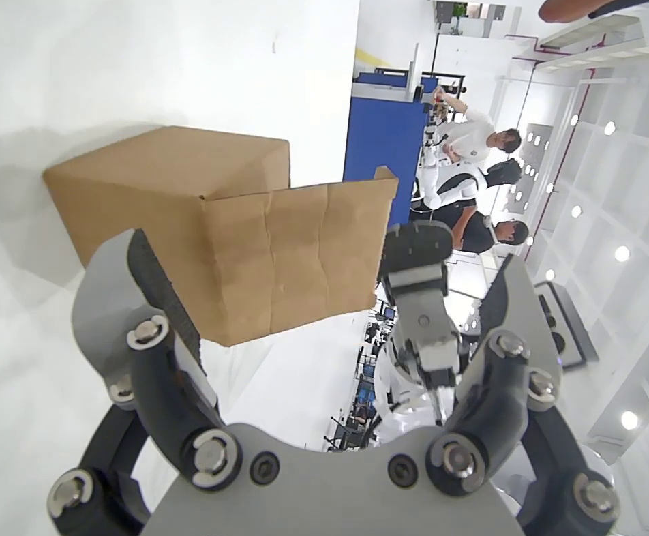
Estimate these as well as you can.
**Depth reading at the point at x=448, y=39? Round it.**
Around 229 inches

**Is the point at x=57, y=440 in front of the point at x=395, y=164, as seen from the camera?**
Yes

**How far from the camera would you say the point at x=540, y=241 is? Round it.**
Around 264 inches

